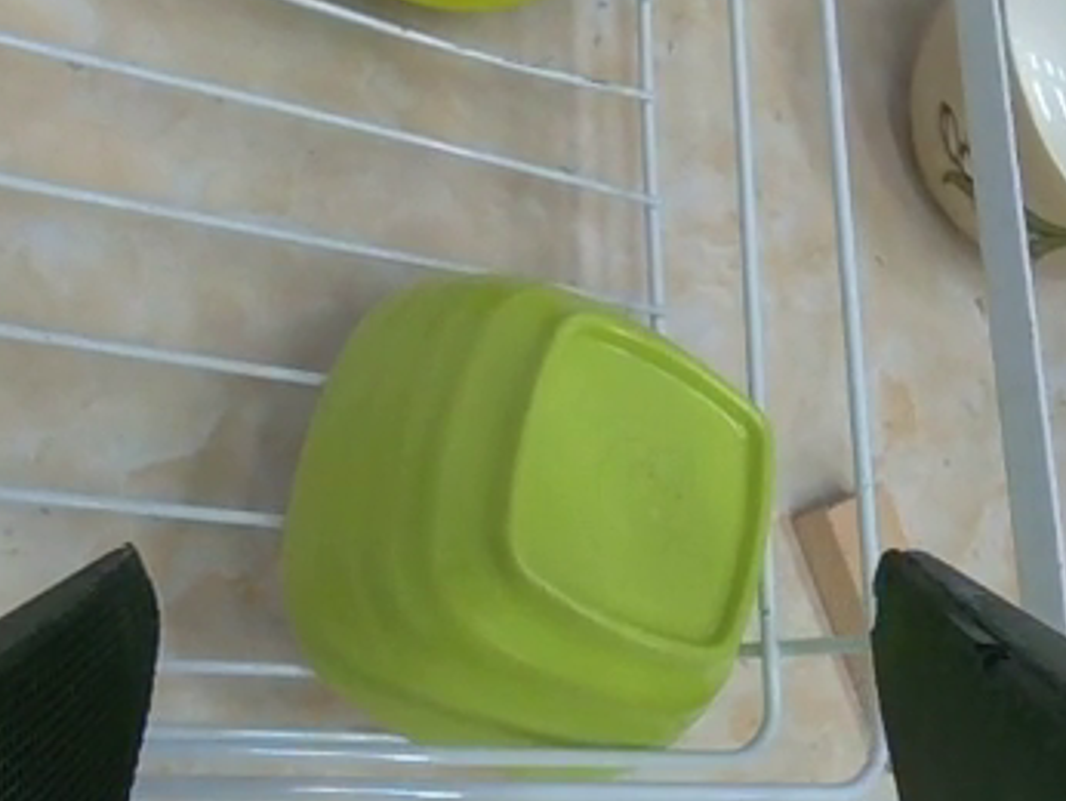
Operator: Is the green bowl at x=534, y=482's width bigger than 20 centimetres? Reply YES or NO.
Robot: NO
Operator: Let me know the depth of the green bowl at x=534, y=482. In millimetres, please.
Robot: 243 millimetres
